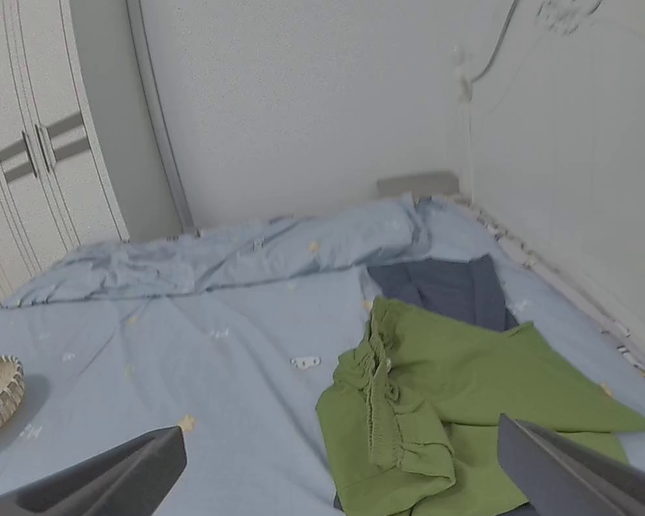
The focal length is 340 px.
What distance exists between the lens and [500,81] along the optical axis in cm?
79.2

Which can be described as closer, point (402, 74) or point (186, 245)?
point (186, 245)

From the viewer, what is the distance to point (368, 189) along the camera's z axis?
6.035 ft

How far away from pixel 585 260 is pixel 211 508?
75.3cm

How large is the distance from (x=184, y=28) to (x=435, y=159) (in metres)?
1.554

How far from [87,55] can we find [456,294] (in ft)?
5.805

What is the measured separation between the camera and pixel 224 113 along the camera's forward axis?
1.739 metres

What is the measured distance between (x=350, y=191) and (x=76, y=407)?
1.603 meters

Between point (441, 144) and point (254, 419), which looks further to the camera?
point (441, 144)

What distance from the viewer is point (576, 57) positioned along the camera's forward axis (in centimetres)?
45.9

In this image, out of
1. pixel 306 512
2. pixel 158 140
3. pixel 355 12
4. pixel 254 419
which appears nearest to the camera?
pixel 306 512

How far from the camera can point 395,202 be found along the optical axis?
3.521 feet

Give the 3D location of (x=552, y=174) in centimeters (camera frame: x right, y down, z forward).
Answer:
(50.1, -18.5, 63.7)

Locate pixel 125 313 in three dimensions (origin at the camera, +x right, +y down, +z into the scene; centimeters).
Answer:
(-54.4, 15.2, 84.8)

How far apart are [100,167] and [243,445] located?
1.471 meters

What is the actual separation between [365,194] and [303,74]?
2.365ft

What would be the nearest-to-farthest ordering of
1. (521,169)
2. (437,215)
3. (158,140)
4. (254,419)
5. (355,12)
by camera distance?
(254,419) < (521,169) < (437,215) < (355,12) < (158,140)

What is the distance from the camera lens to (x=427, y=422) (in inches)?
12.87

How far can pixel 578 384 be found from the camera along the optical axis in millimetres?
366

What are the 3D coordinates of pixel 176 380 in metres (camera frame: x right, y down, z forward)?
(-0.268, 0.223, 0.571)

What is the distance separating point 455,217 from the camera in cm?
104.9

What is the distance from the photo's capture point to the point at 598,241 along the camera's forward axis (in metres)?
0.513

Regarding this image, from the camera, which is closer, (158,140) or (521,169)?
(521,169)
